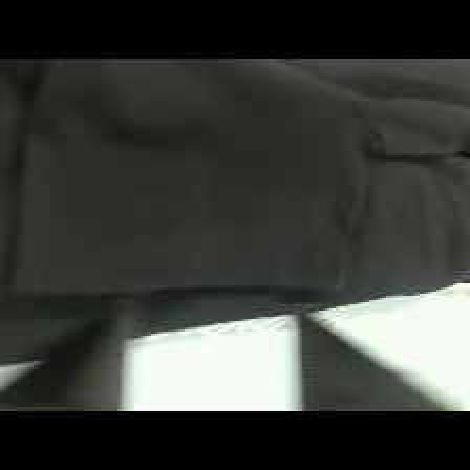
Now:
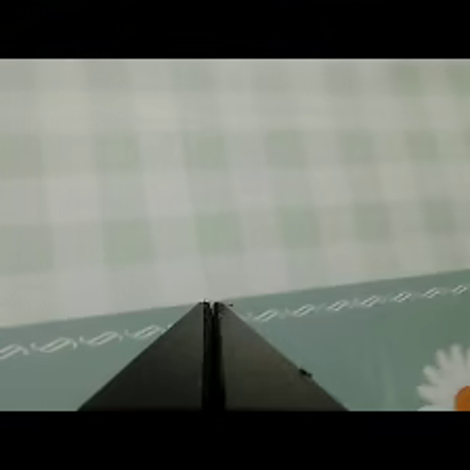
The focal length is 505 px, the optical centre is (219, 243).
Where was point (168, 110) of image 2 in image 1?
out of view
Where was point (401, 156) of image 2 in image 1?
out of view
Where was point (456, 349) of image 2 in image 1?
out of view
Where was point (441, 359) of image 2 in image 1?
out of view
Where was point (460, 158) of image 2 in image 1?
out of view
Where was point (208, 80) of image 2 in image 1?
out of view
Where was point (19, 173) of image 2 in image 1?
out of view
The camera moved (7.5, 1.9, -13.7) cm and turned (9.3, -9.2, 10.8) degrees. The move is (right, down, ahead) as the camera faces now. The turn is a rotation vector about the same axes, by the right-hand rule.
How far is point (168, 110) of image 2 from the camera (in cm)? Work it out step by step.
Match in image 1: out of view, so can't triangulate
Depth by eye ≈ 42.9 cm
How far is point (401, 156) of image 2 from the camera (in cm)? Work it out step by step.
Match in image 1: out of view, so can't triangulate
Depth by eye ≈ 48.4 cm
